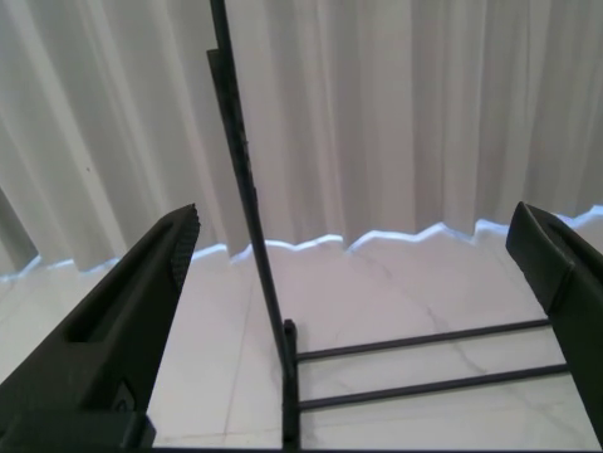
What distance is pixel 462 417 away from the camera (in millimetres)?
834

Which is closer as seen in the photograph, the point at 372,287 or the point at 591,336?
the point at 591,336

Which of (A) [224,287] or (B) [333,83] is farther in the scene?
(A) [224,287]

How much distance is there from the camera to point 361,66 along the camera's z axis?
117.0 centimetres

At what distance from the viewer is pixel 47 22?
3.614ft

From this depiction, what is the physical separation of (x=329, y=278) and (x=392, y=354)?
352 millimetres

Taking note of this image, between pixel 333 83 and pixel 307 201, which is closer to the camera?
pixel 333 83

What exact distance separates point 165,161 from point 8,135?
47.2cm

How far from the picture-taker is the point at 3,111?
121.1 cm

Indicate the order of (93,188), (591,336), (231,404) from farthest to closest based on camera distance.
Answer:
(93,188) → (231,404) → (591,336)

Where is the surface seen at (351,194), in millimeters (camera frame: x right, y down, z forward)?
(169, -105, 1346)

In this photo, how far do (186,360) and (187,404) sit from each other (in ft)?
0.446

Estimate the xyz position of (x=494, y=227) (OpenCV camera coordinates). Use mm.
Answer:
(682, 3, 1394)

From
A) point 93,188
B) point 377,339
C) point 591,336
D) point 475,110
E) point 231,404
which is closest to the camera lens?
point 591,336

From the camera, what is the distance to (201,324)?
3.900 ft

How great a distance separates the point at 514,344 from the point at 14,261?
1658 millimetres

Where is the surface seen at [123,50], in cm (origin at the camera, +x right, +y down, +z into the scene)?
(-48.3, -48.0, 113.2)

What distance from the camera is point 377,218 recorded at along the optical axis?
1427 millimetres

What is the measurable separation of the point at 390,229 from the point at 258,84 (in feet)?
2.162

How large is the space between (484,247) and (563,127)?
1.481 feet

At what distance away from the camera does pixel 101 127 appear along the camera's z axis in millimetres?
1255

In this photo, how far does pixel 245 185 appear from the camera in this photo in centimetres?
64.9

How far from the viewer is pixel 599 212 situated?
1380mm
